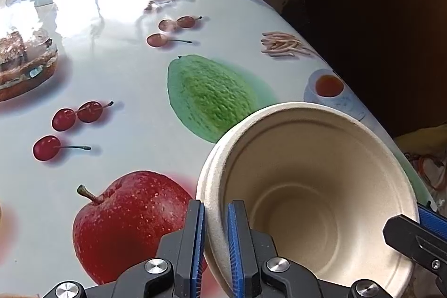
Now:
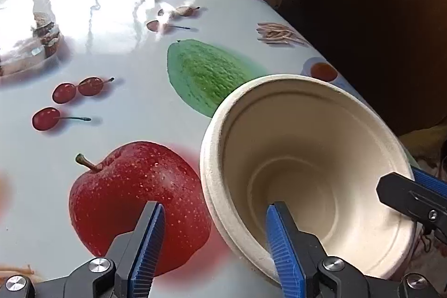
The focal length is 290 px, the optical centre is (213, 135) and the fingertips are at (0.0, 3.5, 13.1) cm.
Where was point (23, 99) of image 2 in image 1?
[23, 126]
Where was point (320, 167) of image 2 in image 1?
[325, 195]
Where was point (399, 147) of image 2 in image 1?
[409, 185]
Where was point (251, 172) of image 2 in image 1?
[254, 200]
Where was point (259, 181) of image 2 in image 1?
[261, 210]
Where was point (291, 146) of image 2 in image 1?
[297, 173]
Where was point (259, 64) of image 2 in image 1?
[262, 80]
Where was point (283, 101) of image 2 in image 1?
[292, 130]
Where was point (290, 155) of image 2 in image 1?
[295, 182]
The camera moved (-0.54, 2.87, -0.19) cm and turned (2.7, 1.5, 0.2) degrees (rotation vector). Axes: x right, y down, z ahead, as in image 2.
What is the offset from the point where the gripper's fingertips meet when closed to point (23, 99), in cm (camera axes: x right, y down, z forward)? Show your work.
In image 1: (23, 126)
Lens distortion: too large to triangulate
Estimated depth: about 17.6 cm
Right of the camera: about -13.7 cm
Down from the camera: about -2.6 cm
From the fingertips = (right, down, depth) - fingertips = (-13.7, -2.6, 17.6) - (0.0, 3.5, 13.1) = (-13.7, -6.1, 4.5) cm
Would closing now pinch that exact spot? no
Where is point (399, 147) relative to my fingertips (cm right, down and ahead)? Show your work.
In image 1: (409, 185)
Lens distortion: too large to triangulate
Estimated depth: about 15.9 cm
Right of the camera: about 12.1 cm
Down from the camera: about 0.8 cm
From the fingertips = (right, down, depth) - fingertips = (12.1, 0.8, 15.9) - (0.0, 3.5, 13.1) = (12.1, -2.7, 2.8) cm
Would closing now pinch that exact spot? no
